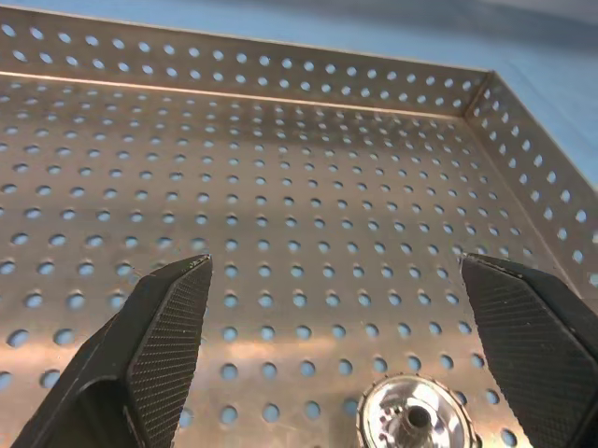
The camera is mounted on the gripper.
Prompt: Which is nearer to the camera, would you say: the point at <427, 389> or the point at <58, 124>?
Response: the point at <427, 389>

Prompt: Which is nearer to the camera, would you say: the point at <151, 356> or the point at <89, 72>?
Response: the point at <151, 356>

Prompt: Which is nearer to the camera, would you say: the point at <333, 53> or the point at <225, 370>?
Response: the point at <225, 370>

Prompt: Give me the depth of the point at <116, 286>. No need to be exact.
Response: 18cm

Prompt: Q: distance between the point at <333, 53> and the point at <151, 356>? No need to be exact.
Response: 26cm

